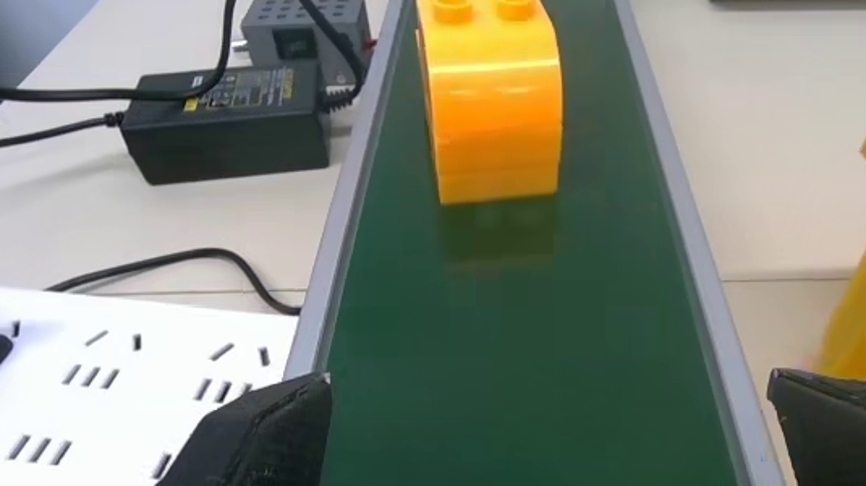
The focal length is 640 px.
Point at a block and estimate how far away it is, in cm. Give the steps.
Pixel: (488, 86)
Edges: (426, 89), (560, 75)
Size in the image = sqrt((560 - 426)**2 + (89 - 75)**2) = 135 px
Real size ~ 3.3 cm
Depth = focal length * real size / size in the image = 640 * 3.3 / 135 = 15.6 cm
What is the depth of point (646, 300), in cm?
15.3
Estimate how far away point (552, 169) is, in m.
0.175
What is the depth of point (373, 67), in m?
0.234
